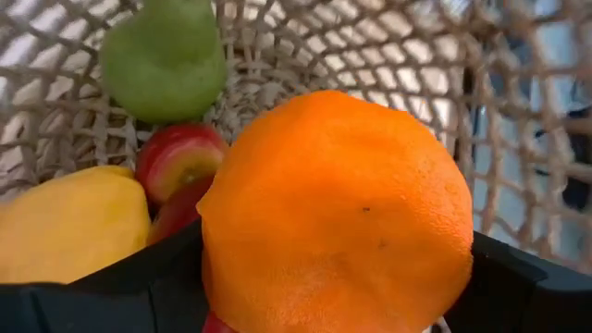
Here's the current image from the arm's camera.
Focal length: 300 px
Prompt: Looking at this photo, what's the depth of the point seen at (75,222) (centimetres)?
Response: 13.5

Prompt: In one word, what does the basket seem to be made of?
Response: Wicker

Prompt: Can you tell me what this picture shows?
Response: A black gripper is around a bright orange, rounded object above a woven basket holding green, yellow and red fruit-like items.

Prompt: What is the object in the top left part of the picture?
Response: A green pear

